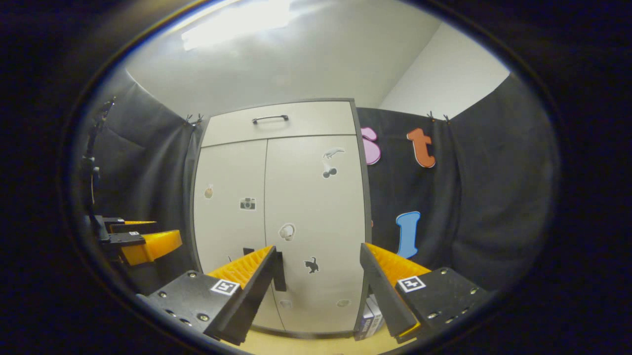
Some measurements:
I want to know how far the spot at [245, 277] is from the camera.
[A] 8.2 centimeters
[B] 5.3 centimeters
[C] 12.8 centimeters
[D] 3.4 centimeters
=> [A]
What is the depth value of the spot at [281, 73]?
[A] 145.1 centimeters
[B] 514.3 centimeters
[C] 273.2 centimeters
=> [A]
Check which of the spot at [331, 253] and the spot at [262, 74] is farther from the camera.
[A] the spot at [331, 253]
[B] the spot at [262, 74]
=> [B]
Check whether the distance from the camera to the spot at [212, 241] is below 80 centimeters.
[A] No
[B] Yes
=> [B]
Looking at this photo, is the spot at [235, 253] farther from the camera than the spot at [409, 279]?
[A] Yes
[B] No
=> [A]
